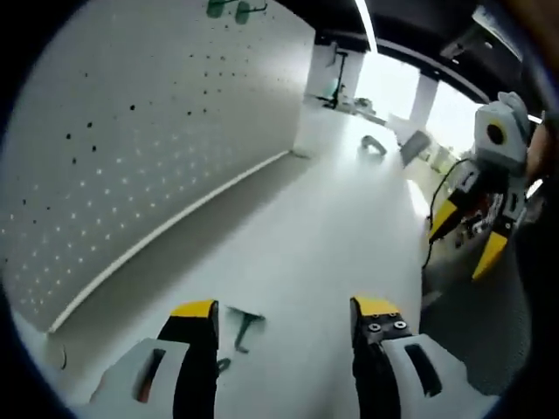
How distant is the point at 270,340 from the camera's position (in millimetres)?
153

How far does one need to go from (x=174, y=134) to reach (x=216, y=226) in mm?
142

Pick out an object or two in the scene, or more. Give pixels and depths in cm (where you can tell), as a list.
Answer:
- white pegboard mounting plate [131,131]
- loose green hook [243,325]: 16.1 cm
- white table [332,236]: 27.8 cm

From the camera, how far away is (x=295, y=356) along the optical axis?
5.59 inches

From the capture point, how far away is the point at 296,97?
1.305 feet

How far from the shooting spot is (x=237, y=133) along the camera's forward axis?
0.960 feet

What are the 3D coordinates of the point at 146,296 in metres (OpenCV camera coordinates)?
(-0.158, 0.096, 0.156)

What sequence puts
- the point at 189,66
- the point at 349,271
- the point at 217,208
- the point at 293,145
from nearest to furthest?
the point at 189,66
the point at 349,271
the point at 217,208
the point at 293,145

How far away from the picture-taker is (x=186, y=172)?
0.235 metres

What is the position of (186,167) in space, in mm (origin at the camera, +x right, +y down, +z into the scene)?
(-134, -65, 230)

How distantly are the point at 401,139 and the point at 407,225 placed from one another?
514.8 cm

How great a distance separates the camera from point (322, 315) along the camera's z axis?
0.592ft

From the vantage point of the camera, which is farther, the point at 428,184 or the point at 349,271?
the point at 428,184

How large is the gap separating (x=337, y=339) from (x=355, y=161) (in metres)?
0.522

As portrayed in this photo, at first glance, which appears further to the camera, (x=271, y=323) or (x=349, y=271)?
(x=349, y=271)

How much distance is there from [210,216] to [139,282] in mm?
148

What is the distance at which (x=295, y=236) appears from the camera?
10.53 inches

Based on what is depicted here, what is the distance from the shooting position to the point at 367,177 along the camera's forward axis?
1.527 ft
